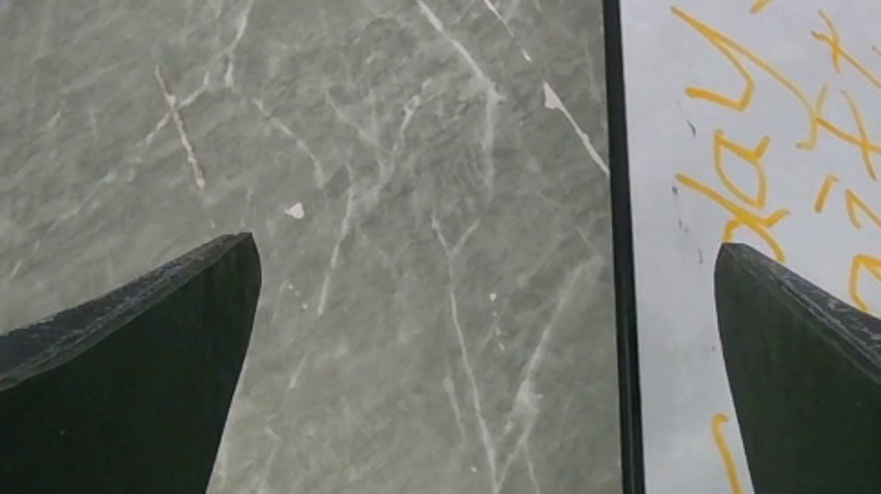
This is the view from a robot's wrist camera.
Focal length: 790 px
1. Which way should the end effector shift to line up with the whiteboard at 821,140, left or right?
Right, I think.
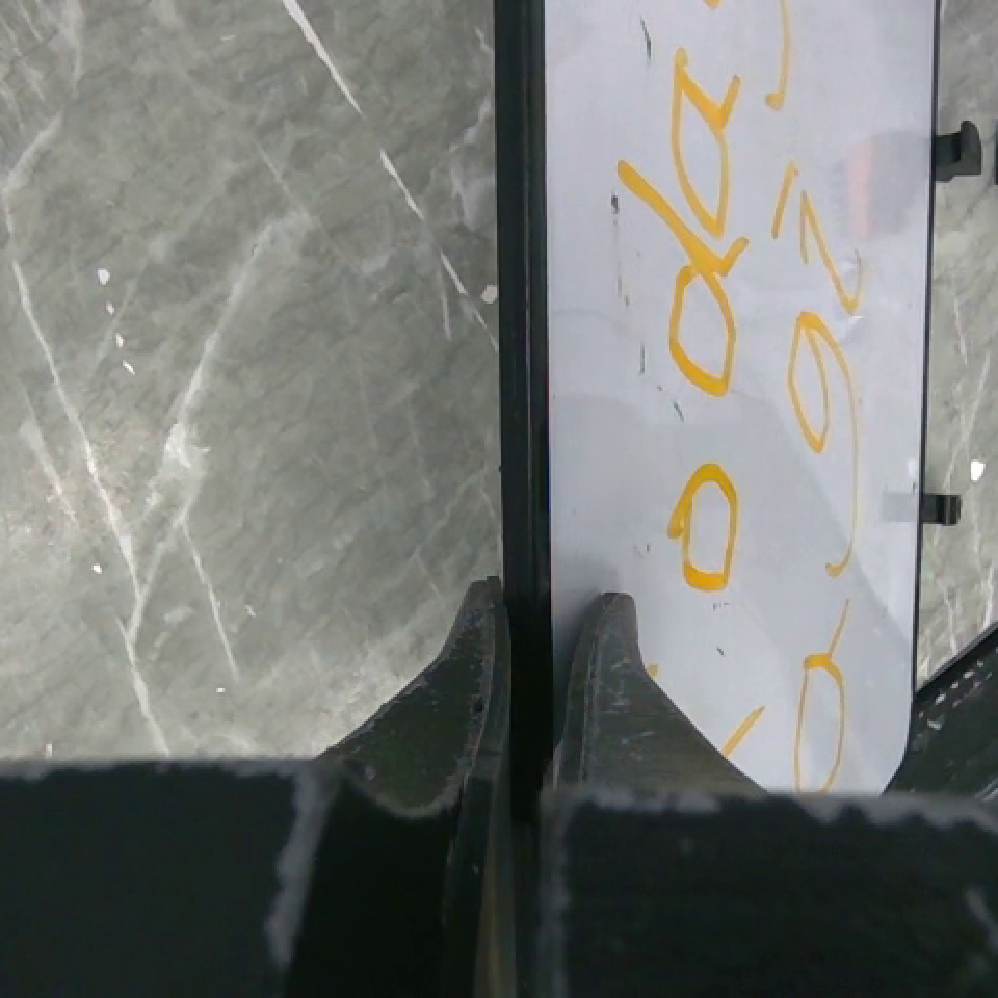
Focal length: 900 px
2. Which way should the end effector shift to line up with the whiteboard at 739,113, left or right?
Right, I think.
